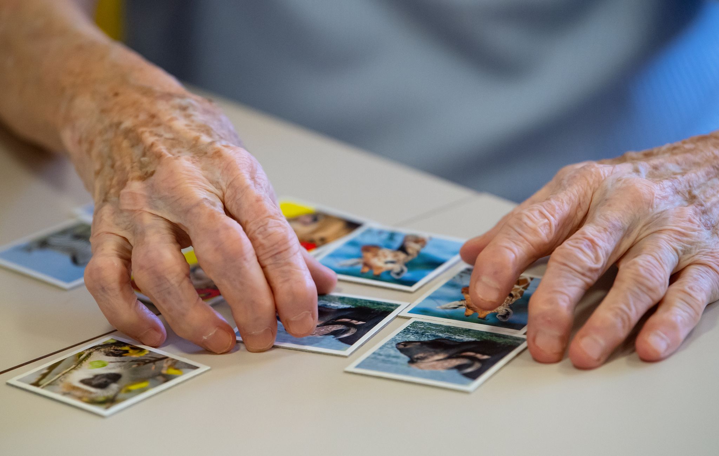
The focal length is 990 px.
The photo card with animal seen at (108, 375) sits 15.3 inches from the camera.
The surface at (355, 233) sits 20.5 inches from the camera.
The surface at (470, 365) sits 15.1 inches from the camera.
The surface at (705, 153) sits 17.7 inches from the camera.
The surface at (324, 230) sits 20.7 inches from the camera.
